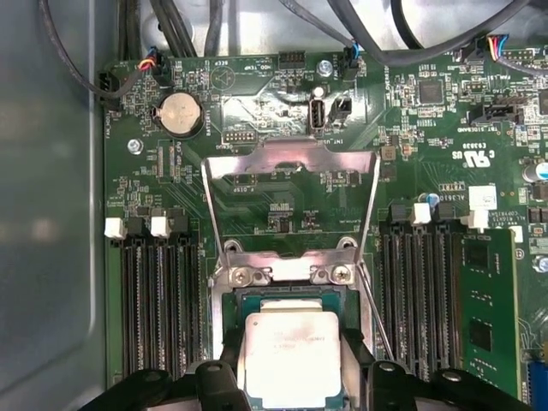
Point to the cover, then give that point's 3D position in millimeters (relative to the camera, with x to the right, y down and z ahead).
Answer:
(291, 153), at (9, -26, 161)

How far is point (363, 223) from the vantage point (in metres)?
0.16

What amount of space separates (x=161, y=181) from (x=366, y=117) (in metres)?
0.11

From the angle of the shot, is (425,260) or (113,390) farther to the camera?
(425,260)

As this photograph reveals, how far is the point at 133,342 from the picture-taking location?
0.16 m

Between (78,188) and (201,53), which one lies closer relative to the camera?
(78,188)

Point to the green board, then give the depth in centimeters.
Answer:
(428, 129), 16.5 centimeters

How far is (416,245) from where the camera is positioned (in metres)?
0.16

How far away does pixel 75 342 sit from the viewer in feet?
0.48

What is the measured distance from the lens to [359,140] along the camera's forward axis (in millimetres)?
166

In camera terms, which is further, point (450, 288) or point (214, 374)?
point (450, 288)

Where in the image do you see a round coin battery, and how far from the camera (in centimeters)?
(181, 113), 16.1 centimeters

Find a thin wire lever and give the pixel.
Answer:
(378,319)

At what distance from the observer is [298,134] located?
0.17 m

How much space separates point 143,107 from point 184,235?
0.07m

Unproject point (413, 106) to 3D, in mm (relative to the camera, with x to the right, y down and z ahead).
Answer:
(70, -50, 166)

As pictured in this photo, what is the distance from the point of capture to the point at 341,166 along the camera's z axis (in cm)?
16.5

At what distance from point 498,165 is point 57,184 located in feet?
0.66

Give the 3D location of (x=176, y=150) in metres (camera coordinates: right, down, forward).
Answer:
(-0.047, -0.029, 0.167)

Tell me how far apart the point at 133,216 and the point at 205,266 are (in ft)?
0.14

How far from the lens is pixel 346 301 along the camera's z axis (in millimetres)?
160
